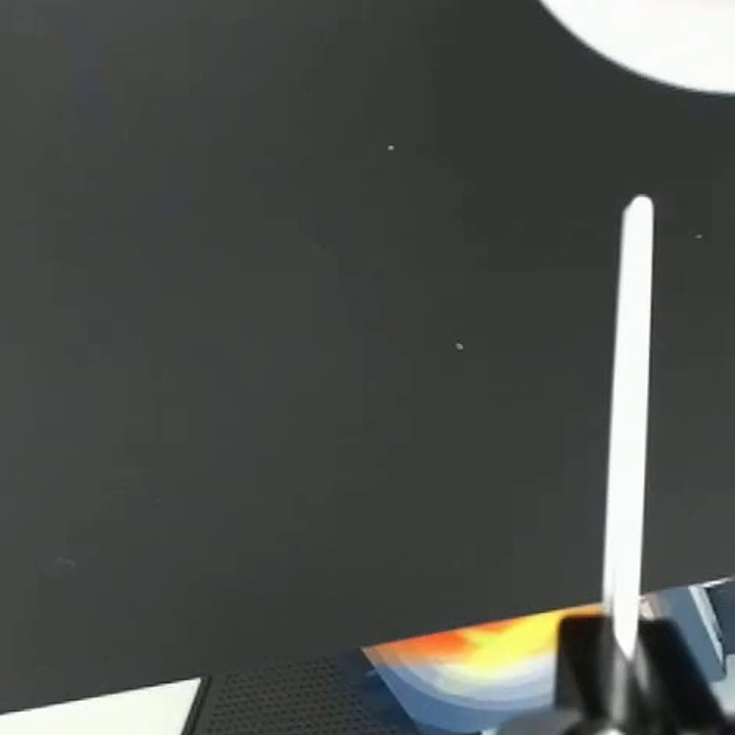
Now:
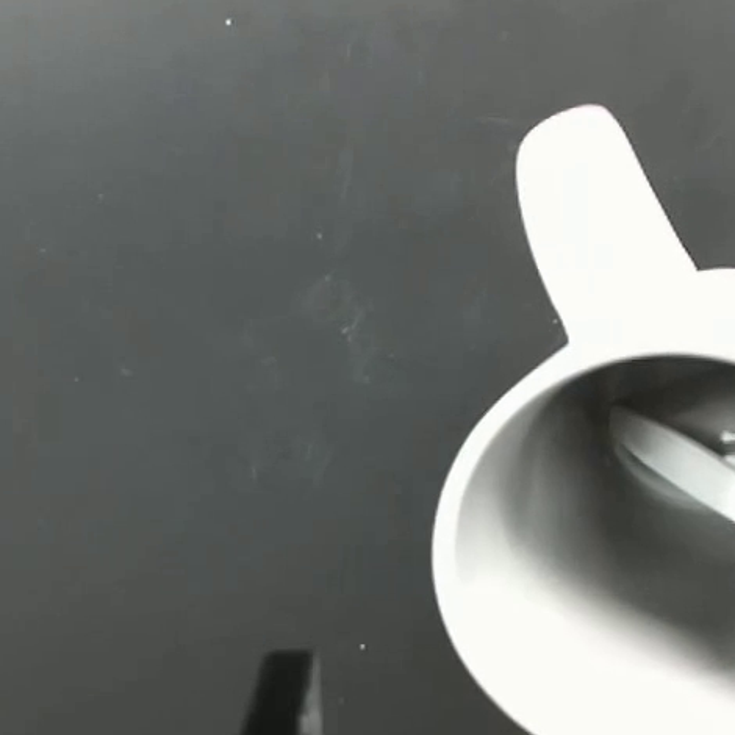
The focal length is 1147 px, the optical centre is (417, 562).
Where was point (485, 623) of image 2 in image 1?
out of view
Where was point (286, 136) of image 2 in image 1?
out of view
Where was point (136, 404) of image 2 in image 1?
out of view
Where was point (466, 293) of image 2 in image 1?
out of view
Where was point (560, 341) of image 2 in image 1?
out of view
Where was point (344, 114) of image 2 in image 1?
out of view
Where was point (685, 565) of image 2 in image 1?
out of view
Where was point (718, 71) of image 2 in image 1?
out of view
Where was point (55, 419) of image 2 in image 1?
out of view
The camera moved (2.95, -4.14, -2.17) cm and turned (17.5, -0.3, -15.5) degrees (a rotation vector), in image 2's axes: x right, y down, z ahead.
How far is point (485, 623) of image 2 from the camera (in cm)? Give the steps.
Match in image 1: out of view, so can't triangulate
Estimated depth ≈ 22.8 cm
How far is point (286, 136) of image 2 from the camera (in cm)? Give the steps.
Match in image 1: out of view, so can't triangulate
Estimated depth ≈ 32.4 cm
